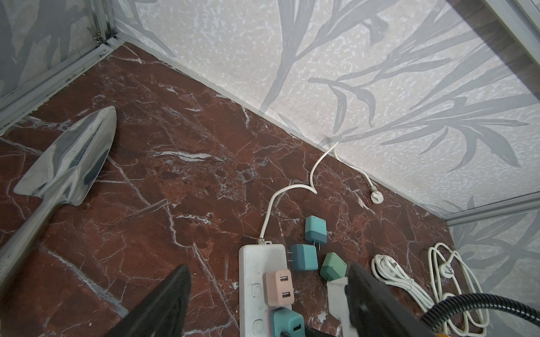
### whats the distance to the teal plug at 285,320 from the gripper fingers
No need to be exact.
about 8 in

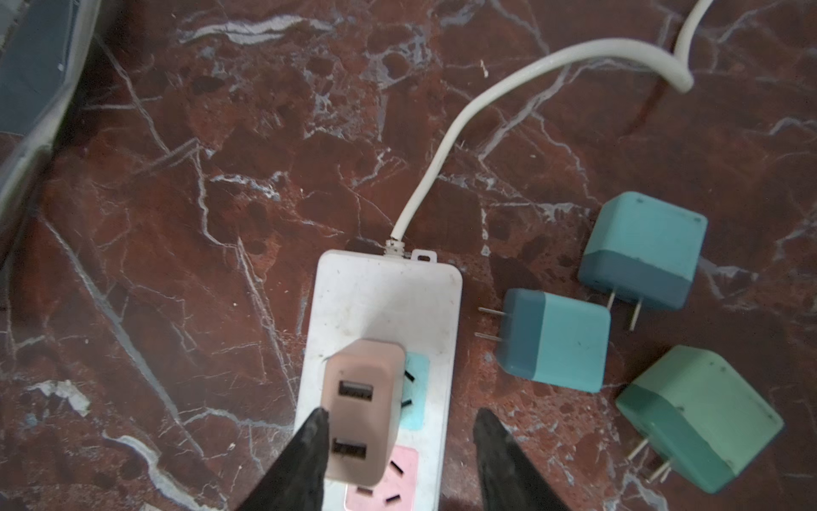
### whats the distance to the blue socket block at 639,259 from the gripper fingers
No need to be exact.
about 5 in

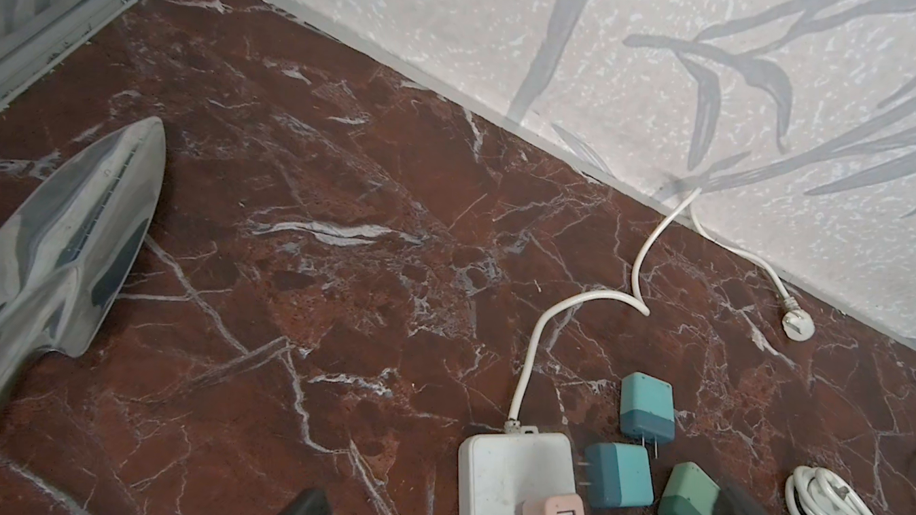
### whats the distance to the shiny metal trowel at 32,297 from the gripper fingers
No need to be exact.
about 13 in

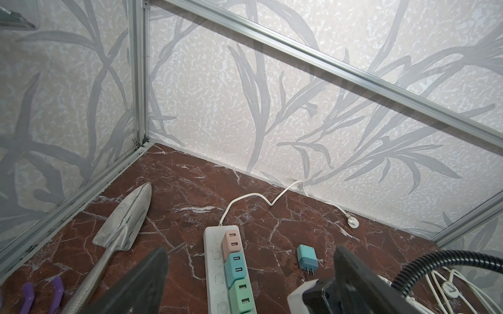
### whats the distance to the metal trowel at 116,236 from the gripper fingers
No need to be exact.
about 14 in

